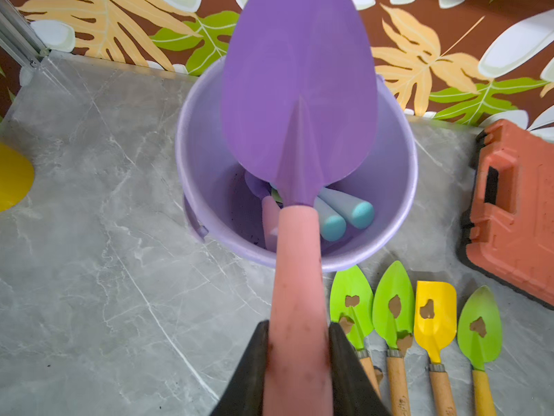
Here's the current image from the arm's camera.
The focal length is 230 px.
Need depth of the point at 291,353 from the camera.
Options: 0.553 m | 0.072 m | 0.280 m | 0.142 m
0.072 m
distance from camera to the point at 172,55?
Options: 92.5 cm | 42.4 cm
42.4 cm
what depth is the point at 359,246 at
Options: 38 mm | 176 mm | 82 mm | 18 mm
176 mm
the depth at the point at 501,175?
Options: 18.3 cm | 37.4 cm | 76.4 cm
37.4 cm
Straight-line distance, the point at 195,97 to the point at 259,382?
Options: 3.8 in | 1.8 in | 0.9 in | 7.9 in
7.9 in
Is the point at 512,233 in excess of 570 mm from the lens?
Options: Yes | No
No
